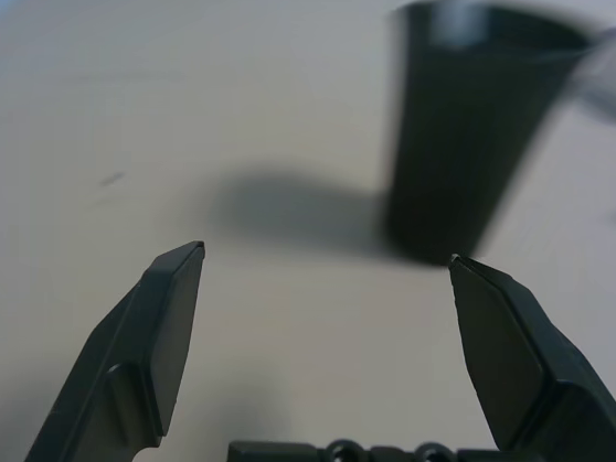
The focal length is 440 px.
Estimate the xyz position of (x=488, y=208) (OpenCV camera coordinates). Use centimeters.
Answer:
(9.3, -1.1, 22.8)

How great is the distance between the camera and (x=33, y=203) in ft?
0.951

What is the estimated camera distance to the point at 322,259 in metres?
0.273

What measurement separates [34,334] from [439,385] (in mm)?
206

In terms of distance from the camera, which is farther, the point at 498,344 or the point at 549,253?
the point at 549,253

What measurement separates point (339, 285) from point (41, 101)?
33.6 centimetres

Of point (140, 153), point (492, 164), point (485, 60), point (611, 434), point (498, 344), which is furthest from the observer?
point (140, 153)

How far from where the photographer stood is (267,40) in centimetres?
48.6

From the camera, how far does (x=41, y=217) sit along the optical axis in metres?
0.280

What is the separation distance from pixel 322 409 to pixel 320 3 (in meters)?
0.540

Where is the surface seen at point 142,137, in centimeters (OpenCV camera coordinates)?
(-13.4, -7.6, 34.8)

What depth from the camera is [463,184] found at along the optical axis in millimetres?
208

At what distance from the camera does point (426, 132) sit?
19.2cm

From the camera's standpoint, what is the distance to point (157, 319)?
8.6 centimetres

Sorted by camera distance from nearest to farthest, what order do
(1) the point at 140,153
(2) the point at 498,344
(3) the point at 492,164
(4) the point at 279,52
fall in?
(2) the point at 498,344 → (3) the point at 492,164 → (1) the point at 140,153 → (4) the point at 279,52

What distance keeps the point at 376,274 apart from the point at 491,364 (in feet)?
0.527

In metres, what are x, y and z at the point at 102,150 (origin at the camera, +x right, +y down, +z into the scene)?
(-0.161, -0.063, 0.334)

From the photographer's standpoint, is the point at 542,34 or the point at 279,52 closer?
the point at 542,34

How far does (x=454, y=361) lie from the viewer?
0.705 feet

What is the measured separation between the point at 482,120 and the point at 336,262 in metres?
0.123

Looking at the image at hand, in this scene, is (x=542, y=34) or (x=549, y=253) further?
(x=549, y=253)

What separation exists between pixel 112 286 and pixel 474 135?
20.2cm

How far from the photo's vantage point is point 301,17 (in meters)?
0.543
